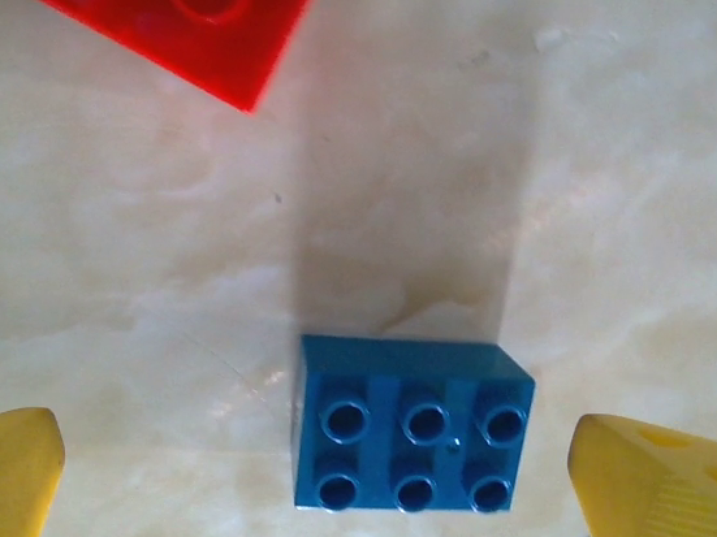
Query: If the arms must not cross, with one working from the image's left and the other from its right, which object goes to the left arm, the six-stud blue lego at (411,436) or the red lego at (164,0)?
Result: the red lego
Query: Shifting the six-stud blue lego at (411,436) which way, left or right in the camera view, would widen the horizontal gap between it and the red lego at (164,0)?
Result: right
